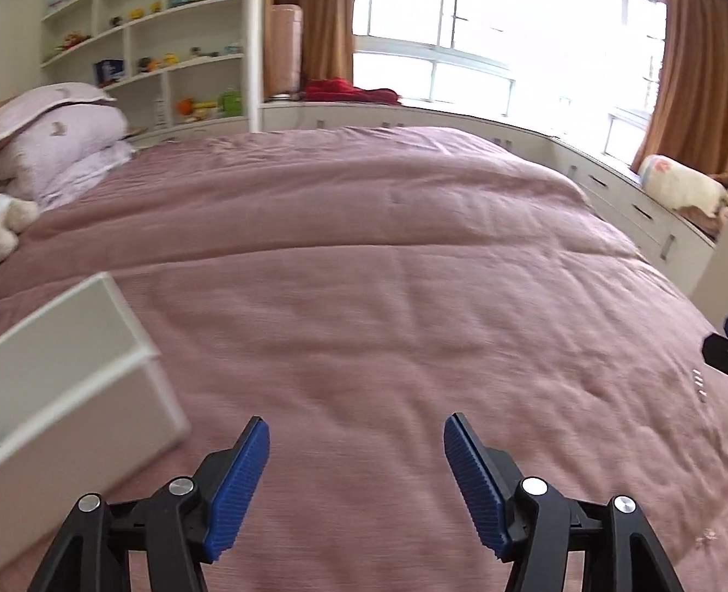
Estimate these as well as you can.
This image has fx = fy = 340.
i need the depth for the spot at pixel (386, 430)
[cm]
~23.0 centimeters.
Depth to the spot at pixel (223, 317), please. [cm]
~32.4 centimeters.
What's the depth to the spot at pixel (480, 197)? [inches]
~22.7 inches.
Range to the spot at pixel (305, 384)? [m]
~0.263 meters.
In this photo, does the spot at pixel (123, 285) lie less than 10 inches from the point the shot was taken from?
No.
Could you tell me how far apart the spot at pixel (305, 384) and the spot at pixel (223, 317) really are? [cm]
~12.6 centimeters.
